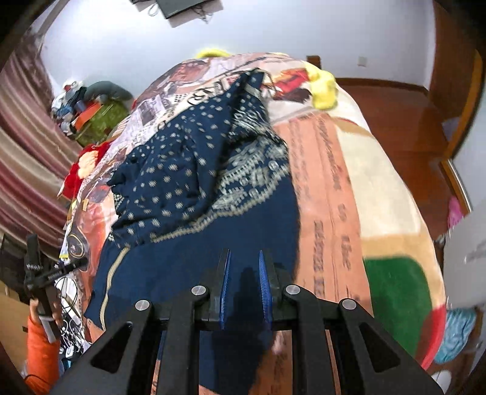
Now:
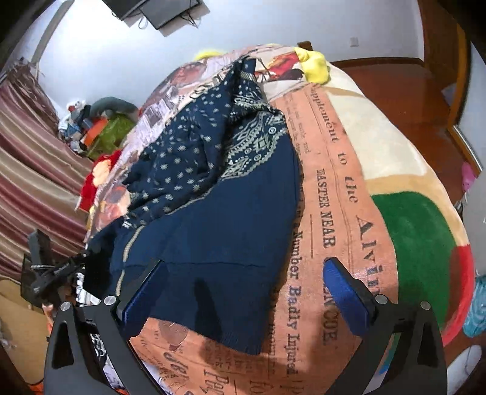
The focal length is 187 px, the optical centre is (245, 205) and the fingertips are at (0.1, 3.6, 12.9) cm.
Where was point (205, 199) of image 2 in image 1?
[194, 234]
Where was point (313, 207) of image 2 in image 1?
[307, 270]
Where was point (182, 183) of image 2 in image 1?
[170, 206]
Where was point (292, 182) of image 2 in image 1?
[290, 234]
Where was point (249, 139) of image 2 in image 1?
[246, 166]
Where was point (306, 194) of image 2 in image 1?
[302, 254]
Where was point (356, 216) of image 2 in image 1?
[346, 286]
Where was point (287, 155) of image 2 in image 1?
[286, 200]
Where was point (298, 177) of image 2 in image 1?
[296, 228]
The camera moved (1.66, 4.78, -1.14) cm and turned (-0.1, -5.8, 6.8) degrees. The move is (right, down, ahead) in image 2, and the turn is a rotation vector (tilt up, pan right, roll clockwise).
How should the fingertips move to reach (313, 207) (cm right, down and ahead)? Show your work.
Match in image 1: (307, 270)
Lens distortion: too large to triangulate
Depth by eye ~ 15.6 cm
Right of the camera ~ 6.0 cm
Down from the camera ~ 0.2 cm
From the fingertips = (right, down, depth) - fingertips = (6.0, 0.2, 15.6) - (0.1, 3.6, 12.9) = (5.9, -3.4, 2.7) cm
Between the fingers? no
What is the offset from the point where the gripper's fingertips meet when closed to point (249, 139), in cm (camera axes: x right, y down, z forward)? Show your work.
Match in image 1: (246, 166)
Lens distortion: too large to triangulate
Depth by eye ~ 29.0 cm
Right of the camera ~ 0.7 cm
Down from the camera ~ -10.7 cm
From the fingertips = (right, down, depth) - fingertips = (0.7, -10.7, 29.0) - (0.1, 3.6, 12.9) = (0.6, -14.3, 16.1) cm
Between the fingers? no
